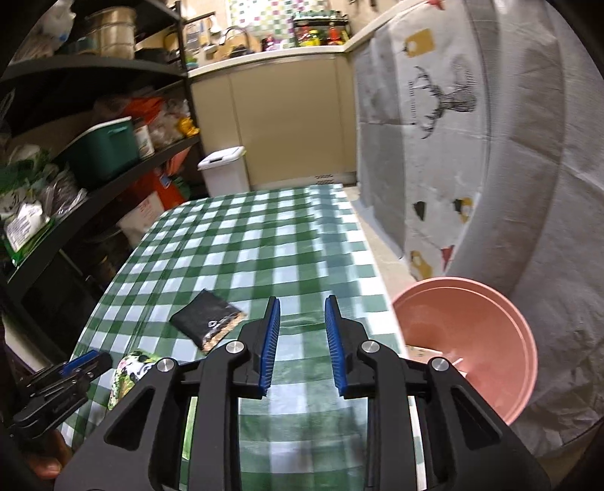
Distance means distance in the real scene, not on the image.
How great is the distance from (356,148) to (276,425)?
129.5 centimetres

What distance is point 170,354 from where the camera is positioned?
22.1 cm

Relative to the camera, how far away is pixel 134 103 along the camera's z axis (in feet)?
1.82

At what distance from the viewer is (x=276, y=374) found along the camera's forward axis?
0.655ft

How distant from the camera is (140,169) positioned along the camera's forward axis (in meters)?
0.55

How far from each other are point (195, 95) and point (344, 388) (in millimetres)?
1325

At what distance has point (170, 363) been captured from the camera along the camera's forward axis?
0.06 m

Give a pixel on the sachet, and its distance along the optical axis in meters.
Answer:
[206,321], 0.255 meters

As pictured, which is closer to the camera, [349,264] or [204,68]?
[349,264]

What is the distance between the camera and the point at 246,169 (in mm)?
1172

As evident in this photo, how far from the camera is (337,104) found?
103.3cm

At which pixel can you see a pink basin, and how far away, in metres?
(487, 340), 0.275 metres

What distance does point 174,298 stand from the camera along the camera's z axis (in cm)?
29.8

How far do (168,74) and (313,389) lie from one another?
1179mm

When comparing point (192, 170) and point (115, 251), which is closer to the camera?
point (115, 251)

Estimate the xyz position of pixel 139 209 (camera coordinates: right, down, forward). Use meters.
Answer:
(-0.517, -0.122, 0.598)

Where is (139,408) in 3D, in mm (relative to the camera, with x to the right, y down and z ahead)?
(-50, 50, 45)

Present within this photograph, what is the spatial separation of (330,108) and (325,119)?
64mm

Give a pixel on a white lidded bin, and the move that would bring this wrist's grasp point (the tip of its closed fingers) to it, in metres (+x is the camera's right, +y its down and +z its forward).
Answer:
[223,170], offset (-0.355, -0.383, 0.831)

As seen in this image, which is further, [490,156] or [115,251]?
[115,251]
